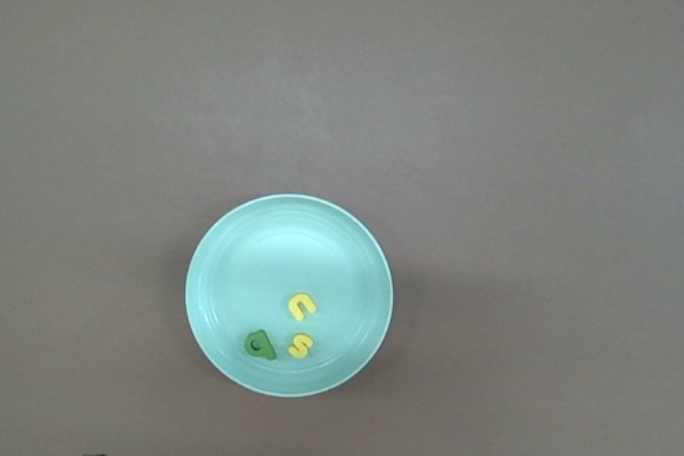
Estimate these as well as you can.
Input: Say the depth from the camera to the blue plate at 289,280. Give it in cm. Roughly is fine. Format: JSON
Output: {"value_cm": 53}
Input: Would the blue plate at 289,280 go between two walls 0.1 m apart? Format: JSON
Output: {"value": false}
